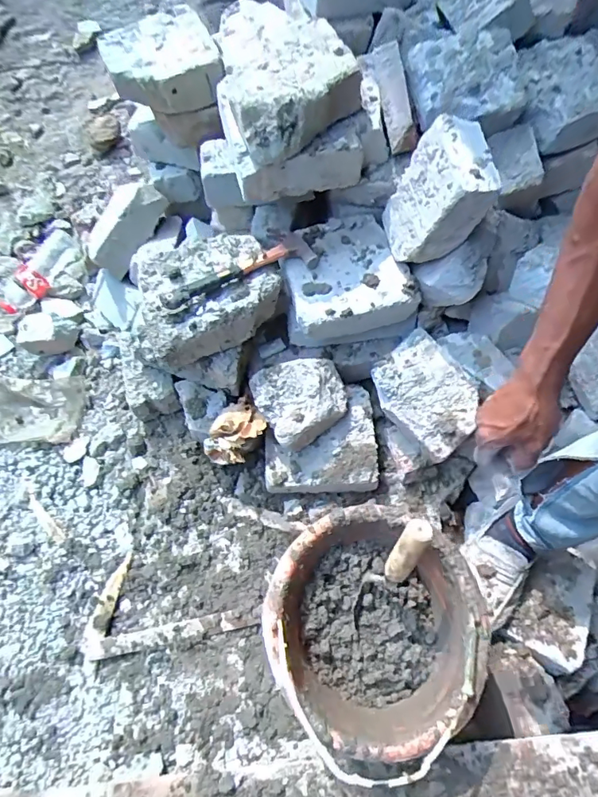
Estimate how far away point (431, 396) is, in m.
0.81
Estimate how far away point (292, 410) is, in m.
0.82
